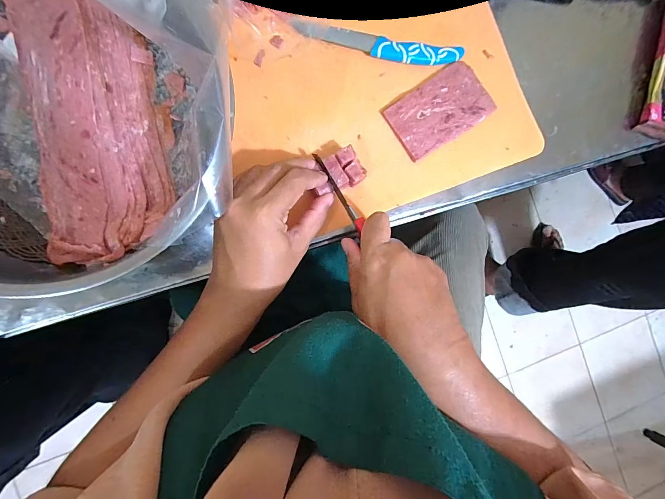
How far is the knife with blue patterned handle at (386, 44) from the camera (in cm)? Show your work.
Edges: (290, 25), (463, 55)
Actual span ≈ 17.8 cm
Span in the image = √((463 − 290)² + (55 − 25)²) = 176 px
Focal length ≈ 310 px
Depth = focal length × actual span ÷ span in the image = 310 × 17.8 ÷ 176 = 31.4 cm
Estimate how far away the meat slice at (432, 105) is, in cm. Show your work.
Edges: (396, 138), (480, 82)
Actual span ≈ 10.4 cm
Span in the image = √((480 − 396)² + (138 − 82)²) = 101 px
Depth = focal length × actual span ÷ span in the image = 310 × 10.4 ÷ 101 = 31.9 cm
